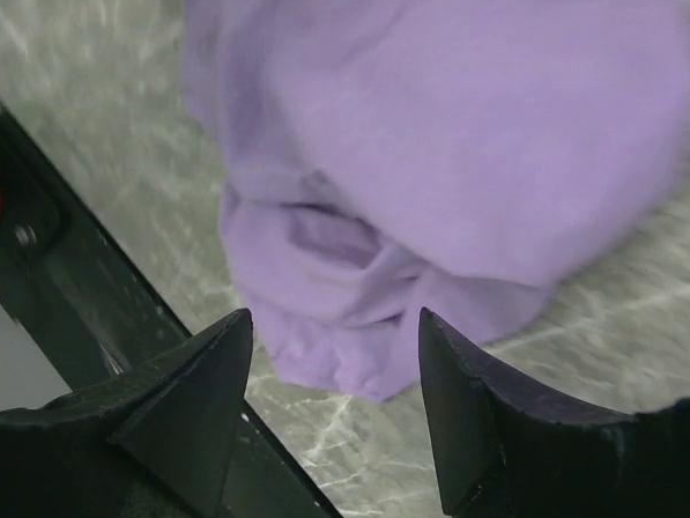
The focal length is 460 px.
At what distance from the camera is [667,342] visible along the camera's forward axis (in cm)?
24.0

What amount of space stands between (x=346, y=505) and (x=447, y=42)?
29.3 centimetres

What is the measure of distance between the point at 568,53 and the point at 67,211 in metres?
0.368

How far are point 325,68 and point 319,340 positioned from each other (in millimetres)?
166

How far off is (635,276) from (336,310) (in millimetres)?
163

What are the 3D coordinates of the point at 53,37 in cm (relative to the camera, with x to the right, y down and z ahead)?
(-23.0, -17.5, 35.9)

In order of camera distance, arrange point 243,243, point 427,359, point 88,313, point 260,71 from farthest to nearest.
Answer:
point 88,313
point 243,243
point 260,71
point 427,359

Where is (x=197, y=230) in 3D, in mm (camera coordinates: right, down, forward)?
(-107, -20, 331)

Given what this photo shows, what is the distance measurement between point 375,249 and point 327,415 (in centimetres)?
12.4

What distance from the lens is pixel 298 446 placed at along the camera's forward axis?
32.0 cm

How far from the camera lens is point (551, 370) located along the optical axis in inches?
10.25

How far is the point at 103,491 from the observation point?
0.204 feet

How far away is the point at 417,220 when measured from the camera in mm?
201

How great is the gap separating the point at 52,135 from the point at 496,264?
0.364 m

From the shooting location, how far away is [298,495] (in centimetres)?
32.1

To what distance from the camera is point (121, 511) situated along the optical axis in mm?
68

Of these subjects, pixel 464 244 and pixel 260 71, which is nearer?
pixel 464 244

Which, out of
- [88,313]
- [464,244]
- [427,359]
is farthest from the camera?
[88,313]

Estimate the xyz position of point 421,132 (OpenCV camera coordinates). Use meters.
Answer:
(0.034, -0.057, 0.204)

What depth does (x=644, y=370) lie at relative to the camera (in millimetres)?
244

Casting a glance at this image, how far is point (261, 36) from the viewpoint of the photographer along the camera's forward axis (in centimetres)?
25.2

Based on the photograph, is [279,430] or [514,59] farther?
[279,430]

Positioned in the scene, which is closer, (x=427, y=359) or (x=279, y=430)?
(x=427, y=359)
